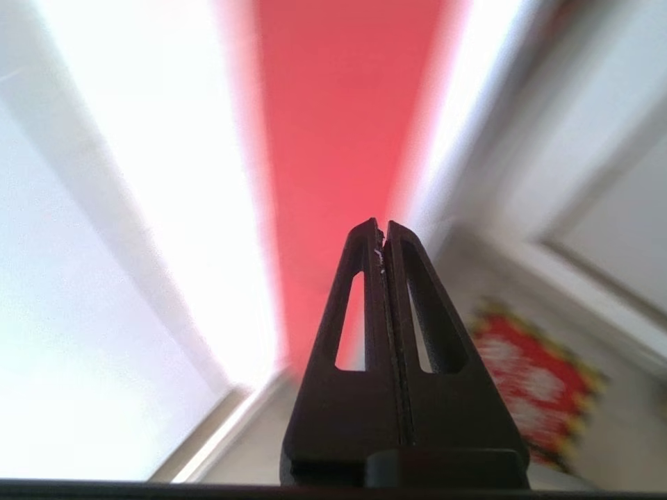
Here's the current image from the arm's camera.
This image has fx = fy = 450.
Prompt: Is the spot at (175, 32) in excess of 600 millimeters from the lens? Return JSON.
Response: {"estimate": false}

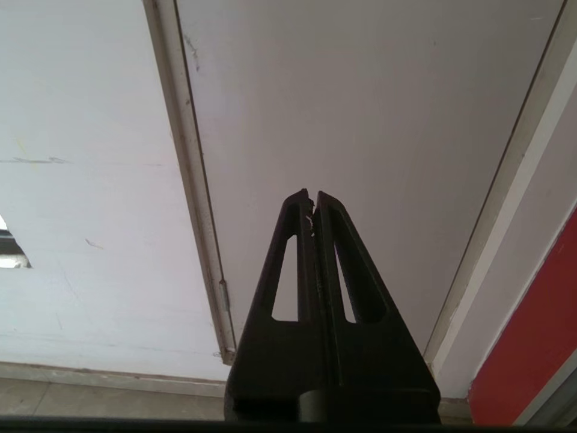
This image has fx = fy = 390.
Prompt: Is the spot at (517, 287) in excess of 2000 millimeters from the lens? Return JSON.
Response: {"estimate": false}

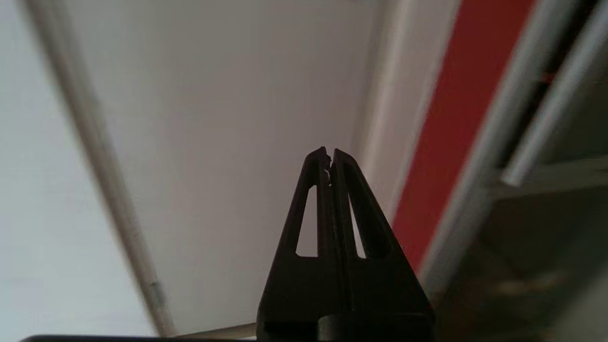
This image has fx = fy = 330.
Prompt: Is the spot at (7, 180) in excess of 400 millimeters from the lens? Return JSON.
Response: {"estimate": true}

